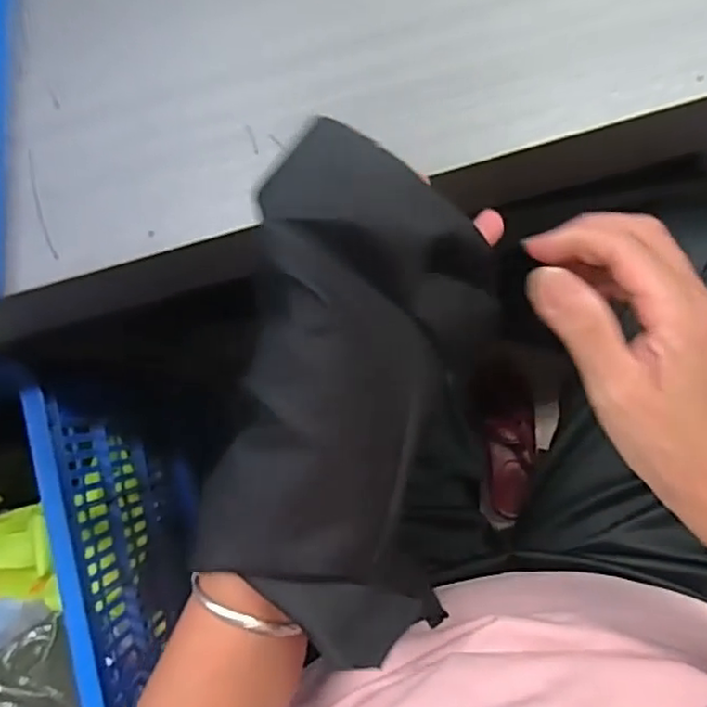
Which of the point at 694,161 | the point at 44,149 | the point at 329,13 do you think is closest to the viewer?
the point at 44,149

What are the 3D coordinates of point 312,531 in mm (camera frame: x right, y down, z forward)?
(-18, 79, 294)

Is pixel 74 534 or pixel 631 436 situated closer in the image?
pixel 631 436

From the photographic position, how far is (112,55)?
0.423m

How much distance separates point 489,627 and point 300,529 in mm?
136

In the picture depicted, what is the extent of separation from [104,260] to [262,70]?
6.48 inches

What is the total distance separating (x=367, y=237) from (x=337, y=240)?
1.3cm

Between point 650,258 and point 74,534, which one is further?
point 74,534

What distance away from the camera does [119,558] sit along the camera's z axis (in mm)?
648

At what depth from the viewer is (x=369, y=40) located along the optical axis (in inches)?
18.17

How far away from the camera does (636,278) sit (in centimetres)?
28.5

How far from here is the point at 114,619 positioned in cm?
61.6

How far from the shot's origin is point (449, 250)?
28.7 cm

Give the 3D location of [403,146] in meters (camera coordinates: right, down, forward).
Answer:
(0.032, -0.136, 0.432)

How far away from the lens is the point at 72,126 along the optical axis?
41.5 centimetres

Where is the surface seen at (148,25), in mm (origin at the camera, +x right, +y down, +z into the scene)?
(-133, -213, 428)

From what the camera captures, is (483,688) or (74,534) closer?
(483,688)

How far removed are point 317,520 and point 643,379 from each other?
0.151 metres

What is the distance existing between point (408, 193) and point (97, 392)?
53.3cm

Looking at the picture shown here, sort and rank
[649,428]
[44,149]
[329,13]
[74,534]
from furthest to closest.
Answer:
[74,534] → [329,13] → [44,149] → [649,428]

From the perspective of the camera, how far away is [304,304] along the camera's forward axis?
0.888ft

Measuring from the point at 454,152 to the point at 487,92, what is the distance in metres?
0.053

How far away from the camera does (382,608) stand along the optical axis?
1.013 ft
